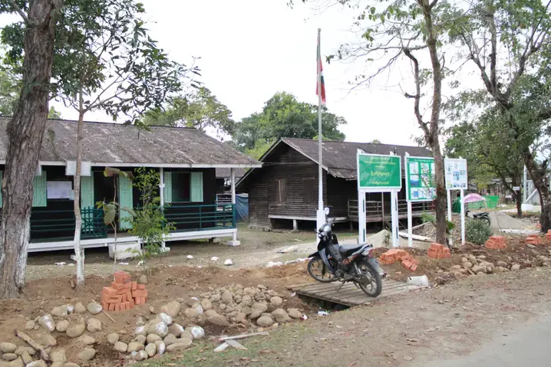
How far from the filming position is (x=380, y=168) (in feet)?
36.5

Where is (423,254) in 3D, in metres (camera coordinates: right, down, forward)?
(3.38, 1.62, 10.54)

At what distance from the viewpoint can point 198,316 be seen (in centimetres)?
605

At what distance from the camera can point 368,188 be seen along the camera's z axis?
35.2ft

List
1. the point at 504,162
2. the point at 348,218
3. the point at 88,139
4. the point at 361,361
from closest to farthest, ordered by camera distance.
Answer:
the point at 361,361
the point at 88,139
the point at 348,218
the point at 504,162

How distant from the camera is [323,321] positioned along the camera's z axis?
6145mm

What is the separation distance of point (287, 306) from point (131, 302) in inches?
92.4

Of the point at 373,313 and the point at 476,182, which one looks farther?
the point at 476,182

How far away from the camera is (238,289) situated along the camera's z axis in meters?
7.09

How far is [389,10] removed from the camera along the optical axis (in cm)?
1030

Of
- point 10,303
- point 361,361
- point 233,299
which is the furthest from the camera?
point 233,299

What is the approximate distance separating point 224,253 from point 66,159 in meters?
5.37

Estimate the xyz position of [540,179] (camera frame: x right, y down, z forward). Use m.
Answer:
(9.91, -0.14, 17.32)

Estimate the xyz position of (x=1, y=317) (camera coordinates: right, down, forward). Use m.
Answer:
(-3.15, 1.55, 5.29)

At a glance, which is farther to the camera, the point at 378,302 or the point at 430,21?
the point at 430,21

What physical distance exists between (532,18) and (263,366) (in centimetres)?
1450

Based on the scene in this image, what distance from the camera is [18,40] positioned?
7.14m

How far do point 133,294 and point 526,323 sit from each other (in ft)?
16.8

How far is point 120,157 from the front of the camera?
534 inches

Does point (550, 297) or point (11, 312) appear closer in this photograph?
point (11, 312)

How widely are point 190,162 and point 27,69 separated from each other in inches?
332

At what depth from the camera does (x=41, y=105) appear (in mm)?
6206

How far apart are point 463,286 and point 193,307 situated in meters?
5.02
